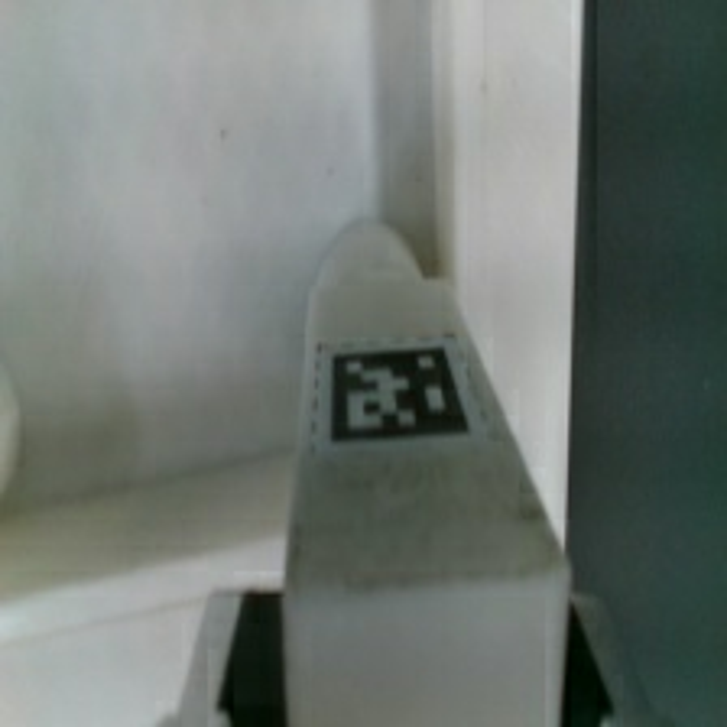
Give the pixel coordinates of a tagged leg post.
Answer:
(397, 488)

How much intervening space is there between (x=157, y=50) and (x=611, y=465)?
0.148 meters

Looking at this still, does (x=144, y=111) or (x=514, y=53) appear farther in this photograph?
(x=144, y=111)

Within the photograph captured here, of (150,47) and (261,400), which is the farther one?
(261,400)

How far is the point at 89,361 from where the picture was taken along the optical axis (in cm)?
14.2

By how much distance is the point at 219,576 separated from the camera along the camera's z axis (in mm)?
128

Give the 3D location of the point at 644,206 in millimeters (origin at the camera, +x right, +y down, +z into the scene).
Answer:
(78, -24, 147)

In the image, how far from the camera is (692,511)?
0.554ft

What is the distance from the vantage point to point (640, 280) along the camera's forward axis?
151 millimetres

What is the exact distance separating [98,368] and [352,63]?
84mm

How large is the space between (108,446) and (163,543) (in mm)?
30

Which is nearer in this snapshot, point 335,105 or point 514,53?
point 514,53

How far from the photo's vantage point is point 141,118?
0.130m

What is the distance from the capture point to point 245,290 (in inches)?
5.54

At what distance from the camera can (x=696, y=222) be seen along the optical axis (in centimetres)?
14.9

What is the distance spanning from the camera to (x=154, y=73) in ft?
0.421

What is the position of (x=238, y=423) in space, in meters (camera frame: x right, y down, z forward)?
(-0.038, 0.011, 0.148)

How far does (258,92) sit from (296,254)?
0.025 metres
